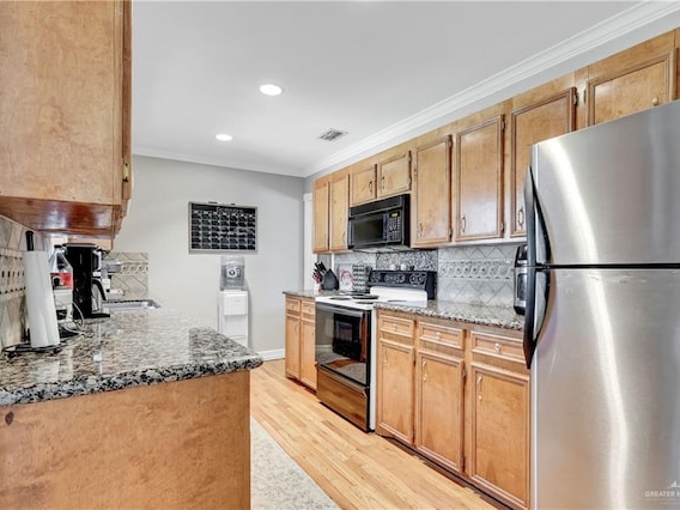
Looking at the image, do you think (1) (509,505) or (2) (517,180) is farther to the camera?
(2) (517,180)

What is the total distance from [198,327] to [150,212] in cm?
316

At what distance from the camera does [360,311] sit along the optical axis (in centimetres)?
288

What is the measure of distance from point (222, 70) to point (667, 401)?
2724 mm

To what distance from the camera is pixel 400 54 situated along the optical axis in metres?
2.33

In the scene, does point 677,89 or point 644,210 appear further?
point 677,89

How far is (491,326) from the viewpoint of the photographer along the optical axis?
6.44 feet

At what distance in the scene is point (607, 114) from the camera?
6.28 ft

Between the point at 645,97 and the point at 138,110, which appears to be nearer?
the point at 645,97

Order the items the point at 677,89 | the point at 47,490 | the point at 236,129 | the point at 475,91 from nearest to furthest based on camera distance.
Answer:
1. the point at 47,490
2. the point at 677,89
3. the point at 475,91
4. the point at 236,129

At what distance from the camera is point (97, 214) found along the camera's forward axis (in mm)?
1139

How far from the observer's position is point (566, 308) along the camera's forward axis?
142 centimetres

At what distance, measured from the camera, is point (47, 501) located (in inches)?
32.5

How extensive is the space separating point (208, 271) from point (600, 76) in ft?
13.1

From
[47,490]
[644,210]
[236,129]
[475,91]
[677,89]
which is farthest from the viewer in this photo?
[236,129]

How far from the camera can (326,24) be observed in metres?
2.04

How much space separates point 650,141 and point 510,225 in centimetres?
111

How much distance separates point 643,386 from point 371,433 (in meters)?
1.93

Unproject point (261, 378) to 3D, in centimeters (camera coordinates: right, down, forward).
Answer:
(-83, 131, 403)

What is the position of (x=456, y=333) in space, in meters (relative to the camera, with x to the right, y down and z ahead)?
(0.65, 0.44, 2.17)

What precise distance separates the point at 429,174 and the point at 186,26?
5.97 ft

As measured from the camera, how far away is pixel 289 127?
3524 millimetres

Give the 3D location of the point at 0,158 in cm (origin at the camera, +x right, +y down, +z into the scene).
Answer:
(-73, -21, 81)
